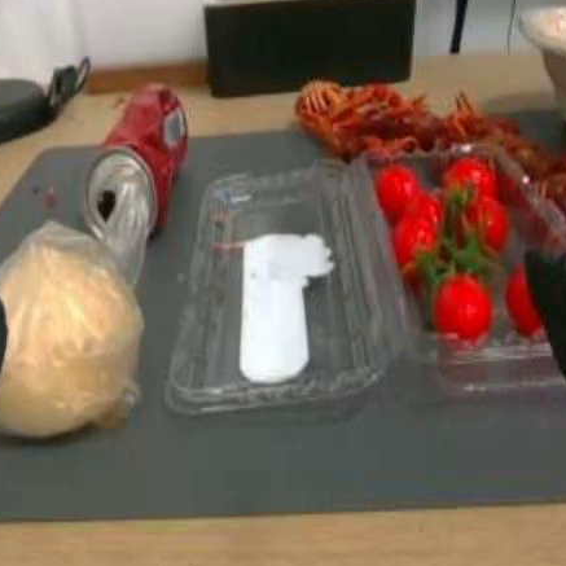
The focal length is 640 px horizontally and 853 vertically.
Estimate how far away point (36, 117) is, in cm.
68.9
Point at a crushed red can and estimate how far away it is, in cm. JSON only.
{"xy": [115, 223], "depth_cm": 37.6}
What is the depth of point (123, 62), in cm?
79.7
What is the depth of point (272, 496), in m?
0.25
